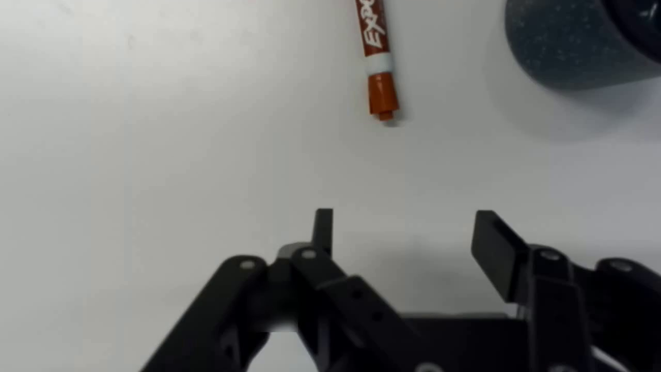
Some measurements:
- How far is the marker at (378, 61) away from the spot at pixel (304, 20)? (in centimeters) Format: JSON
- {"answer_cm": 5.3}
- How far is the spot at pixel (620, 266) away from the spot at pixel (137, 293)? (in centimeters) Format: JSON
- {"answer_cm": 26.8}
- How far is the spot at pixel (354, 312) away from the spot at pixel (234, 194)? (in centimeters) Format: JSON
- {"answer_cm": 18.0}
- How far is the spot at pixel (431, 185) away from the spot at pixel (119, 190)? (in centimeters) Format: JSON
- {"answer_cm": 20.7}
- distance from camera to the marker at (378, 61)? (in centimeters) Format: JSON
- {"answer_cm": 23.7}
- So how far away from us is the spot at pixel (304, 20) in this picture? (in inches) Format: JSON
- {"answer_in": 9.4}
